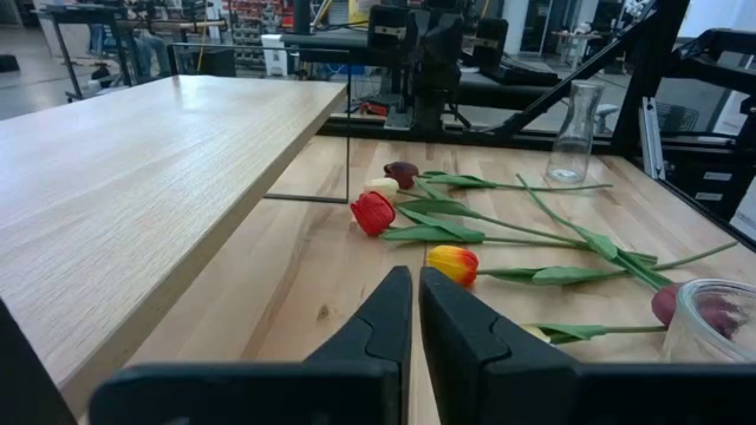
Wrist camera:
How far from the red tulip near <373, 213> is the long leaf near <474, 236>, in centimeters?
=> Close to 11.0 centimeters.
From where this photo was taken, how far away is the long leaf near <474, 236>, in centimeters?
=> About 41.0 centimeters.
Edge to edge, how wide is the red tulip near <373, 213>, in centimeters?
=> I'd estimate 4.3 centimeters.
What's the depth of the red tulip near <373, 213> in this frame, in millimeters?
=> I'd estimate 406 millimeters.
